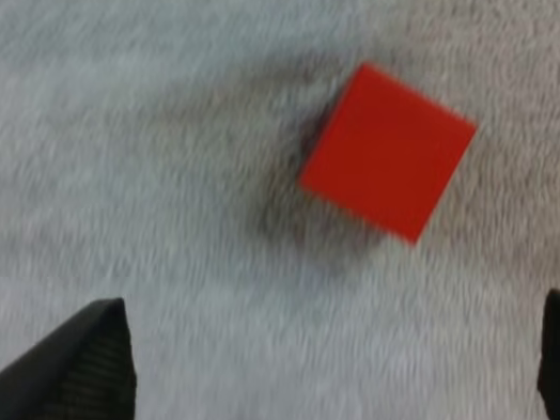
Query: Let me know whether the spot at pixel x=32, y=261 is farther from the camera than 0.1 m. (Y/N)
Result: Y
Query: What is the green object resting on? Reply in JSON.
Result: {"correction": "the object is red, not green", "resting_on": "a grey, fuzzy surface"}
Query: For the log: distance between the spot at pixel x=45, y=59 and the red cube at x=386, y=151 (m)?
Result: 0.12 m
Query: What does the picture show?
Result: A red cube sits on a grey, fuzzy surface, with dark gripper fingertips at the left and right edges.
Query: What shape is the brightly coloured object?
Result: It is shaped like a cube.
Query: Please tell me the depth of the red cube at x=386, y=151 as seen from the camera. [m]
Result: 0.19 m
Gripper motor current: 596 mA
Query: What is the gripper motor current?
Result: The gripper motor current is 596 mA.
